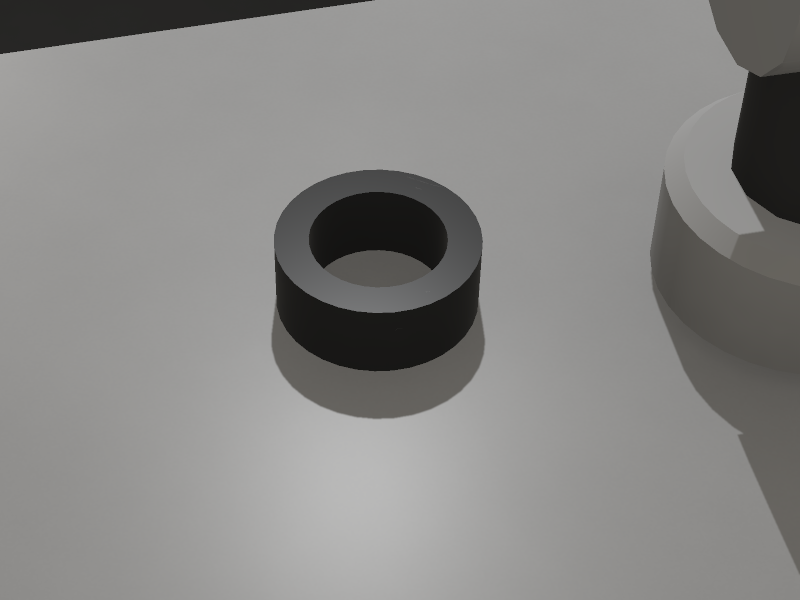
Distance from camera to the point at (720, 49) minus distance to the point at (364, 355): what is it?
91 millimeters more distance.
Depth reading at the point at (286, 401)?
I'd estimate 393 millimeters.
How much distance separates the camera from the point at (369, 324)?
389 millimeters or so.
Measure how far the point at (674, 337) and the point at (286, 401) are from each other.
Roughly 92 millimeters.
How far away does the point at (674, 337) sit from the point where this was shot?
The camera is 409 millimeters from the point at (674, 337).
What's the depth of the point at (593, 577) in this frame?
Around 361 millimeters.
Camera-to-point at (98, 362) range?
Looks like 400 millimeters.
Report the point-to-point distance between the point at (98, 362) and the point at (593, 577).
Around 123 millimeters.
